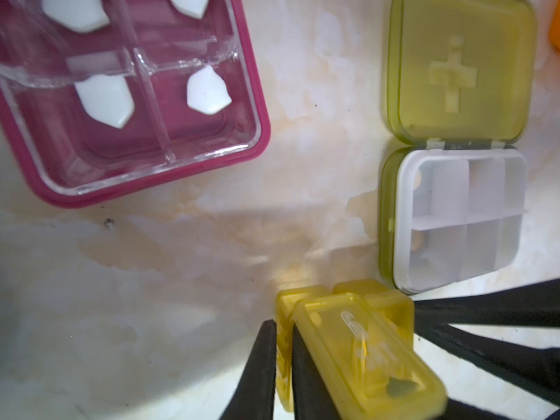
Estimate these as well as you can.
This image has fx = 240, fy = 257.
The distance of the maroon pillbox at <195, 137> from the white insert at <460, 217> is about 13 centimetres.
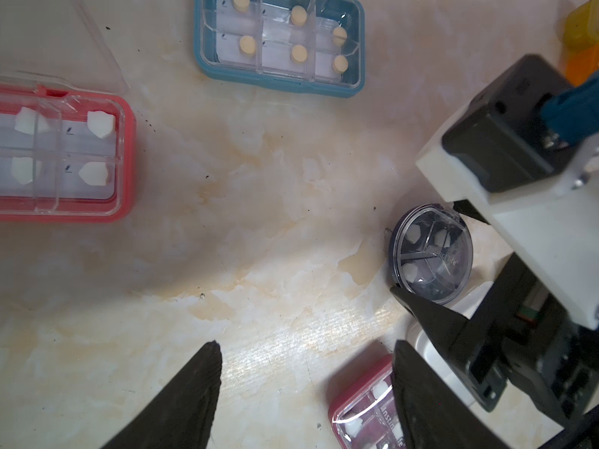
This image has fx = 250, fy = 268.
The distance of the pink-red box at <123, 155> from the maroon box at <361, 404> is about 21 centimetres.
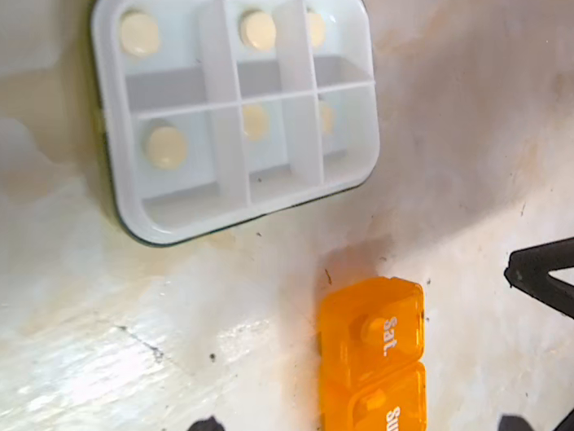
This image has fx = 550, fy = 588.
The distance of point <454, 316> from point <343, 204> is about 9 centimetres.
